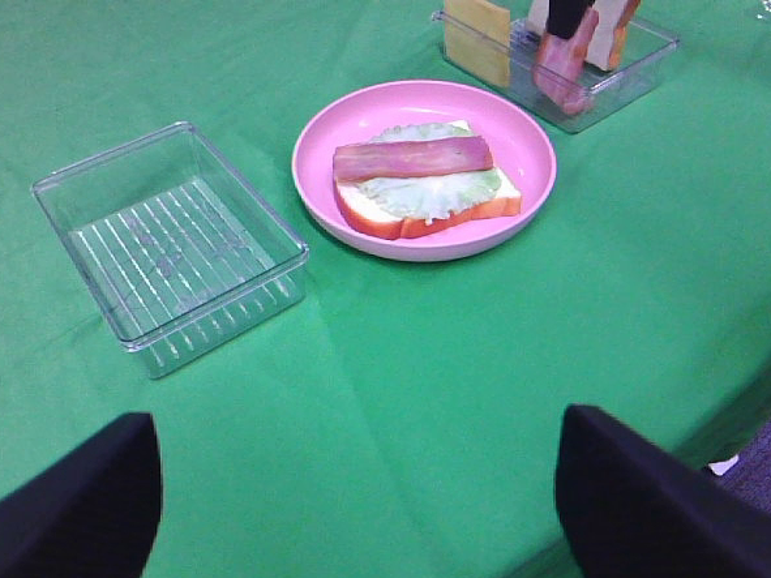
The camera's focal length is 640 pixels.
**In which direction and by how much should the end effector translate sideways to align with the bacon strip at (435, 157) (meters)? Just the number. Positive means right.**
+0.069

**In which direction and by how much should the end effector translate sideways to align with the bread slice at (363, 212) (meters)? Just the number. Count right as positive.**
+0.011

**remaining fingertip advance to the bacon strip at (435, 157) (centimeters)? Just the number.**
41.4

